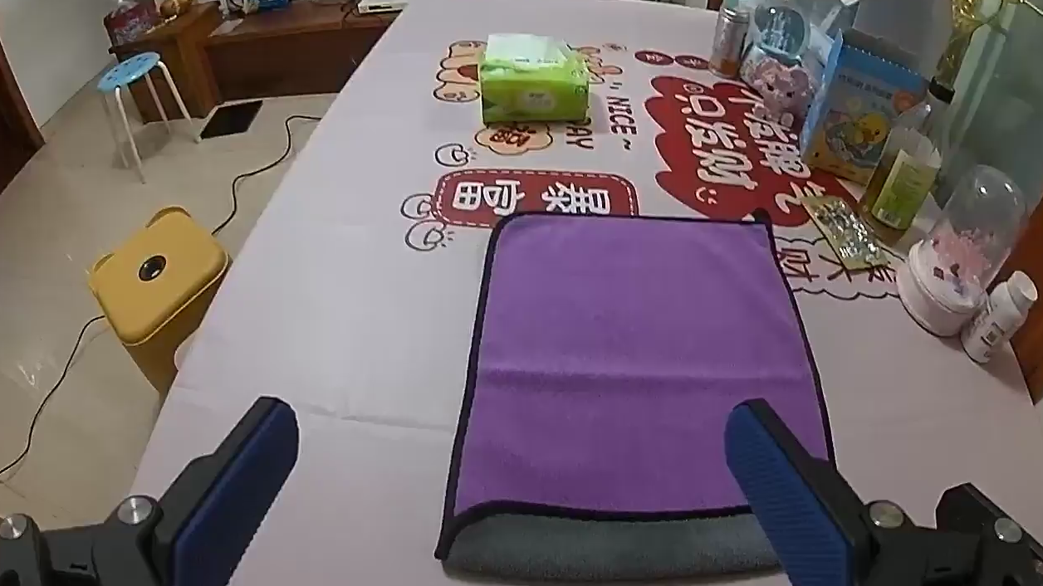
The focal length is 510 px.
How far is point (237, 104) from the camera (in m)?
2.206
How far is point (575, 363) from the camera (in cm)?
39.3
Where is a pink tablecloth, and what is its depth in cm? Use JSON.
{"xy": [344, 319], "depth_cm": 42.8}
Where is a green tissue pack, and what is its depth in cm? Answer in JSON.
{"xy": [532, 83], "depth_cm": 59.1}
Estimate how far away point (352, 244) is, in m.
0.491
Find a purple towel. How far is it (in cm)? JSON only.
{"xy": [634, 353], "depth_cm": 39.9}
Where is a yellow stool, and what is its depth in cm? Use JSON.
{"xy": [157, 282], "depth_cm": 85.0}
